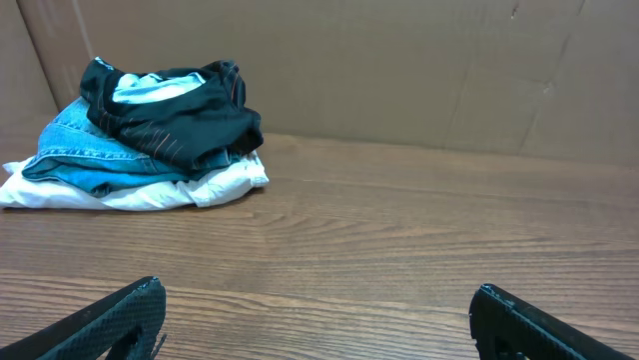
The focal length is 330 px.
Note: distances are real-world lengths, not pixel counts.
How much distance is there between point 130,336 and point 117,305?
0.044 feet

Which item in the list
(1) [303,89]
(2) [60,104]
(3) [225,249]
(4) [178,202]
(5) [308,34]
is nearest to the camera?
(3) [225,249]

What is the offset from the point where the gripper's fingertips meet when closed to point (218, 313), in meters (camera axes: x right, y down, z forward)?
(-0.088, 0.080, 0.182)

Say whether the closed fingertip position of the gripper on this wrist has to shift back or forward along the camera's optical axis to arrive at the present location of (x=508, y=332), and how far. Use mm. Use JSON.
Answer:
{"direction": "back", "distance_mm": 18}

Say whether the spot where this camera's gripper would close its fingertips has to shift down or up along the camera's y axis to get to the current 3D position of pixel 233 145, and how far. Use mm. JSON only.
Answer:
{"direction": "up", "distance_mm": 77}

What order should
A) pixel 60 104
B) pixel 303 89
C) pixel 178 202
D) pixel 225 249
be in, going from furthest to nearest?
pixel 60 104, pixel 303 89, pixel 178 202, pixel 225 249

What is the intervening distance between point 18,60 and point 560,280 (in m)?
0.877

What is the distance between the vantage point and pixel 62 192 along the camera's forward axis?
0.361 metres

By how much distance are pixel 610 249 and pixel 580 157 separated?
0.978ft

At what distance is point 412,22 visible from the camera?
51.6cm

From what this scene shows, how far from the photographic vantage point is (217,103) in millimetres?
409

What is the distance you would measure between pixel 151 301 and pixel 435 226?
37.3cm

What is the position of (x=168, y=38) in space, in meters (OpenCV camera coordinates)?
(-0.264, -0.245, 0.553)

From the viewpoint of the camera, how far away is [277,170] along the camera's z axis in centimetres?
50.0

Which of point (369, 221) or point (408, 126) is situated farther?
point (408, 126)

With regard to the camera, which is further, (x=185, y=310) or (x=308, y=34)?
(x=308, y=34)

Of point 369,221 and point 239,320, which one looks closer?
point 239,320

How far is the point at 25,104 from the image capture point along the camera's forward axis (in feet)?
1.948

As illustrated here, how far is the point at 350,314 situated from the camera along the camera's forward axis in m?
0.286

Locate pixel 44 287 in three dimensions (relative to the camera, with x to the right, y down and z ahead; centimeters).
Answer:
(-24.6, 9.4, 28.5)

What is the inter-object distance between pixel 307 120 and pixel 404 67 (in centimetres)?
19.7

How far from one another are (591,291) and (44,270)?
21.31 inches

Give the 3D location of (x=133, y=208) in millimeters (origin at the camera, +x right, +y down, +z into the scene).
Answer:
(-220, 32, 376)

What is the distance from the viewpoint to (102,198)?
36.4cm

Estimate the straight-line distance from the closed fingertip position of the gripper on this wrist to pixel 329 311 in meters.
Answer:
0.209

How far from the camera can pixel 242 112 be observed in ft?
1.347

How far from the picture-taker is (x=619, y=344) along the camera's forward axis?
282 millimetres
